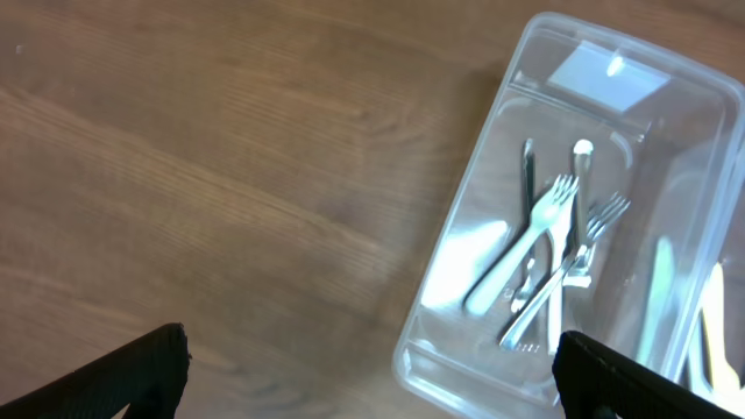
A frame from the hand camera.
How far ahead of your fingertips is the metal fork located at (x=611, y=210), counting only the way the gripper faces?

27.3 cm.

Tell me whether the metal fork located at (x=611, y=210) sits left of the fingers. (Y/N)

N.

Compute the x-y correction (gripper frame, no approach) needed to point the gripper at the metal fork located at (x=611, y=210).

24.1 cm right, 9.5 cm down.

